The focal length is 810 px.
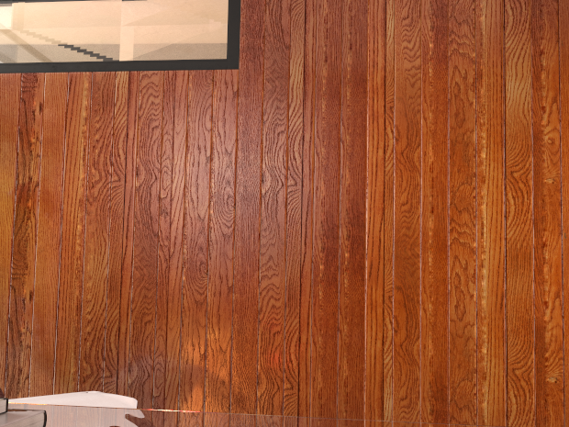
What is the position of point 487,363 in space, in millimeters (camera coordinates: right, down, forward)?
(869, 641, 3538)

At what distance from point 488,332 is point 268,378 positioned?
977 mm

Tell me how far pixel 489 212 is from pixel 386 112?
63cm

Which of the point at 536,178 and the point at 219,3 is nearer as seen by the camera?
the point at 536,178

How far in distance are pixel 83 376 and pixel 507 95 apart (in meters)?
2.29

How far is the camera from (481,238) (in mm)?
3593

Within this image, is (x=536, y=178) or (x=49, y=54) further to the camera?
(x=49, y=54)

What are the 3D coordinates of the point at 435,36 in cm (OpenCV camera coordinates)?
(68, -80, 370)

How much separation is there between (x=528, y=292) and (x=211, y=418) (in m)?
2.04

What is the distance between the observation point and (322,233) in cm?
366

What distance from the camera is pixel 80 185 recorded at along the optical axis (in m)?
3.81

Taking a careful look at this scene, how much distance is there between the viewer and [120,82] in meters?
3.84

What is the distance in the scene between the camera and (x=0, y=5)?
13.1ft

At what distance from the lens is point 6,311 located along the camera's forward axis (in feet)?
12.4

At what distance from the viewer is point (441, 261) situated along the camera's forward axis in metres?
3.60

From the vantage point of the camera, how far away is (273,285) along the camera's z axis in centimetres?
367

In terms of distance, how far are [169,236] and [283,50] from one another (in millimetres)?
1010

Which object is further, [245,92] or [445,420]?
[245,92]

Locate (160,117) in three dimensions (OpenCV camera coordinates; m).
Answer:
(-0.58, -0.45, 3.80)

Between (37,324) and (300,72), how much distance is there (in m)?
1.70

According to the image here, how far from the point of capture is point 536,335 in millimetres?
3529
